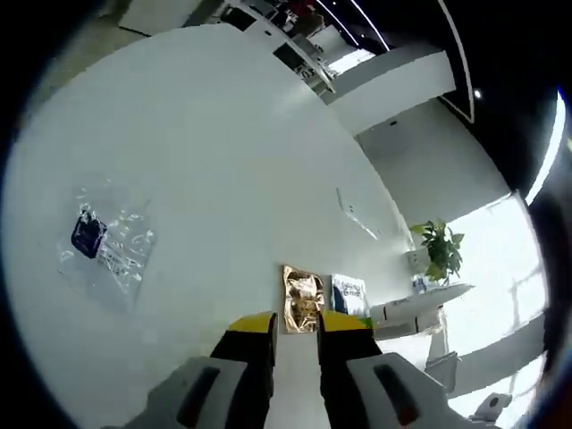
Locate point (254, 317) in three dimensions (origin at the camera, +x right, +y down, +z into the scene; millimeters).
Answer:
(-23, 53, 99)

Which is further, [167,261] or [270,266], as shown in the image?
[270,266]

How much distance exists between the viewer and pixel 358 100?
1.926 m

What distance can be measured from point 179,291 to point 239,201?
0.096 meters

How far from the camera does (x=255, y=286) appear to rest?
5.76 inches

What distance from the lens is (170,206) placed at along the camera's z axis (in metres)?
0.112

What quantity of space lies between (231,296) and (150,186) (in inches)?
3.95

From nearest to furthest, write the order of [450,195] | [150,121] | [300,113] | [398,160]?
[150,121] → [300,113] → [450,195] → [398,160]

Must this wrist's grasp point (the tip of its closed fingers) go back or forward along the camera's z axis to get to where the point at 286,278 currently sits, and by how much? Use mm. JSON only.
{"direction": "forward", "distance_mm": 48}

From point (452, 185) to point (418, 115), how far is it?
4.777 feet

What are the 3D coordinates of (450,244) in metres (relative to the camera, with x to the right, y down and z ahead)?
(0.869, 0.100, 0.787)

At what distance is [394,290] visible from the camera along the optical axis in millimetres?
457

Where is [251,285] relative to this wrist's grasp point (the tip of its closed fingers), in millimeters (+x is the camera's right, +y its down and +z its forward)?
(-32, -3, 20)

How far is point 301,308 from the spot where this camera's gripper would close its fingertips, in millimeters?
56

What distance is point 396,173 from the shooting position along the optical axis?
2488mm

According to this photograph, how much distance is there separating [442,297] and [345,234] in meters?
0.194

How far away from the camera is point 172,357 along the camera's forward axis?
0.075m

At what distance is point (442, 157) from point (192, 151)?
3.076m

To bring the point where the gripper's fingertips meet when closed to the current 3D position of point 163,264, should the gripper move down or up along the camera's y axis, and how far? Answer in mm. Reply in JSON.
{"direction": "up", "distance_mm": 27}

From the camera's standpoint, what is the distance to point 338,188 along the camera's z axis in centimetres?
37.5

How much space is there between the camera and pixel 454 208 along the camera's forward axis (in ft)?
5.907

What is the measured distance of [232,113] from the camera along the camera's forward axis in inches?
7.75

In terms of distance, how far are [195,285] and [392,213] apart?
105.8 centimetres

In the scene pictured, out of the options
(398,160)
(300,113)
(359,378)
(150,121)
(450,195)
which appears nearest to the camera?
(359,378)

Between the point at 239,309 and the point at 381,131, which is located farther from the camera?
the point at 381,131

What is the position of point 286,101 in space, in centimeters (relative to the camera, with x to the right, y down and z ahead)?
(-1.8, -27.5, 34.9)
